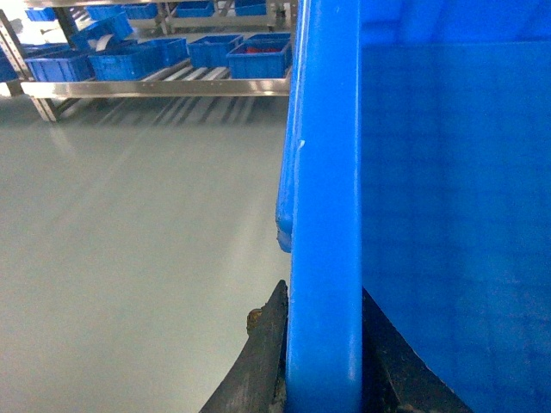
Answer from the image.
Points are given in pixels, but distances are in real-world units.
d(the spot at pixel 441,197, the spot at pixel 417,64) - 10.7 cm
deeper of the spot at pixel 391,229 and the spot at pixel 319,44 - The spot at pixel 391,229
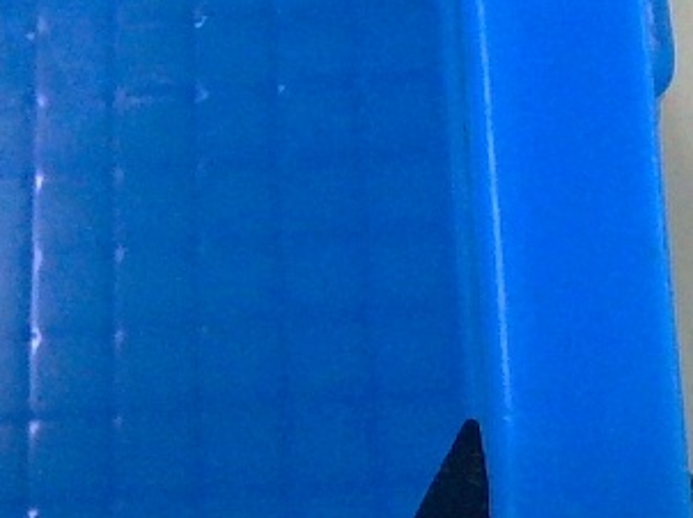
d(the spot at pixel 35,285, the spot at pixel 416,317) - 9.6 cm
